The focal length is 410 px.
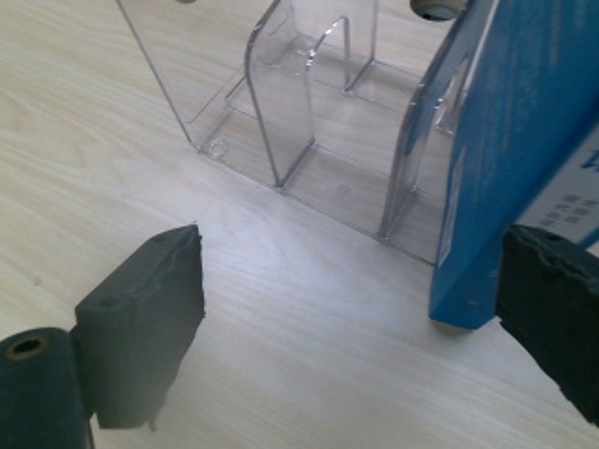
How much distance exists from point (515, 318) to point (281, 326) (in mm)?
172

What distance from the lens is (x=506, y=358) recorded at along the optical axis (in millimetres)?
223

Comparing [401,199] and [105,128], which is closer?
[401,199]

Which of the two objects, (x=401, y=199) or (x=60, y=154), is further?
(x=60, y=154)

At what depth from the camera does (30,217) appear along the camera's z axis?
0.302 meters

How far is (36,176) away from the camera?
318 mm

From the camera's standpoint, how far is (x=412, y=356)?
0.229 m

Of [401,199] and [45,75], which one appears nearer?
[401,199]

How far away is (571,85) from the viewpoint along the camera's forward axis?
8.5 centimetres

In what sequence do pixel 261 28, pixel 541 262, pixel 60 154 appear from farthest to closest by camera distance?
pixel 60 154, pixel 261 28, pixel 541 262

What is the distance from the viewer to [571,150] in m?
0.088

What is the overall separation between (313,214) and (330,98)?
104mm

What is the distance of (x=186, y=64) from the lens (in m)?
0.268

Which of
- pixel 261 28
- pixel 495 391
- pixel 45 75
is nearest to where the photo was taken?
pixel 261 28

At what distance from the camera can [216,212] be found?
28.6 cm

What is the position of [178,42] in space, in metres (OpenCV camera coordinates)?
(-0.074, -0.113, 0.252)

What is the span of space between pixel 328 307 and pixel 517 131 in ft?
0.513

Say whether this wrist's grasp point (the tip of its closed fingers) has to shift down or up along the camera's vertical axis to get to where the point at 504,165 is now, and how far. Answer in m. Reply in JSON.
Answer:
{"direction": "up", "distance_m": 0.028}

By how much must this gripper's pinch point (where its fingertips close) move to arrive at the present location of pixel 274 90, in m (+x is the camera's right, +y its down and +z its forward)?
(-0.026, -0.080, 0.106)

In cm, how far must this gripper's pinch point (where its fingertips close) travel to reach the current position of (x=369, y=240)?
15.5

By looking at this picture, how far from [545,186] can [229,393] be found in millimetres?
197

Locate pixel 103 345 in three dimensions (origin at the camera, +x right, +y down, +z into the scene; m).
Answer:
(-0.032, 0.020, 0.067)

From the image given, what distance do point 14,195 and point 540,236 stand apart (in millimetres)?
352

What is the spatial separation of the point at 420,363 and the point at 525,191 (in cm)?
16.1

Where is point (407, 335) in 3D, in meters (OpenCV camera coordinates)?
(0.063, 0.065, 0.234)

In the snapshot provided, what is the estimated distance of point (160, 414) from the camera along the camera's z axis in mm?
231

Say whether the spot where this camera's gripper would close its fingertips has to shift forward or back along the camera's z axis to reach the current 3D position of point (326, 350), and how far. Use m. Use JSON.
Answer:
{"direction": "forward", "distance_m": 0.124}
